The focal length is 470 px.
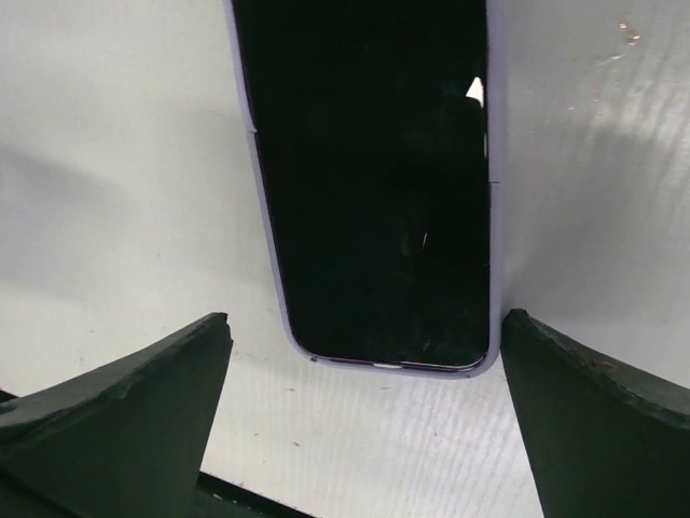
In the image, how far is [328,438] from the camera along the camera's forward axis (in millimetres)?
201

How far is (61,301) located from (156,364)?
0.533 feet

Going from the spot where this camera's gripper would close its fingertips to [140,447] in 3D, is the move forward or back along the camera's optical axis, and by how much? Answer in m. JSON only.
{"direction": "back", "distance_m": 0.057}

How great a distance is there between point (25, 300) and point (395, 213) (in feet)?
0.67

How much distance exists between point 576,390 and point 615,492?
2.1cm

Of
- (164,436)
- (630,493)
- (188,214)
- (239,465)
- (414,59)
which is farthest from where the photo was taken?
(239,465)

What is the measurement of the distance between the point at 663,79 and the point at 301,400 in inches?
6.65

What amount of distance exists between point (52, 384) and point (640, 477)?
280 mm

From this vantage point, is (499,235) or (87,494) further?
(499,235)

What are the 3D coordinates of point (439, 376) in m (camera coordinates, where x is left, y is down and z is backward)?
(-0.034, 0.042, -0.165)

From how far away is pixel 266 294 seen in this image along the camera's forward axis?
0.608 feet

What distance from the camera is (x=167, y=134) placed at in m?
0.17

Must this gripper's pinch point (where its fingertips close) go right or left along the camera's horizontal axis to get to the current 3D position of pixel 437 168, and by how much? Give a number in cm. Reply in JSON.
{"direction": "right", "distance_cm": 2.0}

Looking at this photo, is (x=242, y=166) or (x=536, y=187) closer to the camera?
(x=536, y=187)

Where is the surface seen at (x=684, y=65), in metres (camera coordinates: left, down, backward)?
(-0.086, -0.049, -0.113)

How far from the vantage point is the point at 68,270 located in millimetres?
221

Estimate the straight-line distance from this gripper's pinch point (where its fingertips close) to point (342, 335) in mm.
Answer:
24

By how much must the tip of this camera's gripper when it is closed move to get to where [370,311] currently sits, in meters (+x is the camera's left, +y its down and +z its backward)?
(-0.002, -0.001, -0.013)

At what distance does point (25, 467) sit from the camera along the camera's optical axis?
0.06 metres

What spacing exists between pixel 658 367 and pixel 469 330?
0.198 feet

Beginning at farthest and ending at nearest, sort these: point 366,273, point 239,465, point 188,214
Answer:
point 239,465 → point 188,214 → point 366,273

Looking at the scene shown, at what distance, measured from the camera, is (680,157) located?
12.0cm

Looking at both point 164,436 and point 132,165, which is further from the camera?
point 132,165

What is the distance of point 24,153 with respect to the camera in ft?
0.67

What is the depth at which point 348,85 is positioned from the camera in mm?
137

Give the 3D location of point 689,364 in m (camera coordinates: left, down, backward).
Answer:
(-0.107, 0.033, -0.138)

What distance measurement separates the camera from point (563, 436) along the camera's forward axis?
0.10m
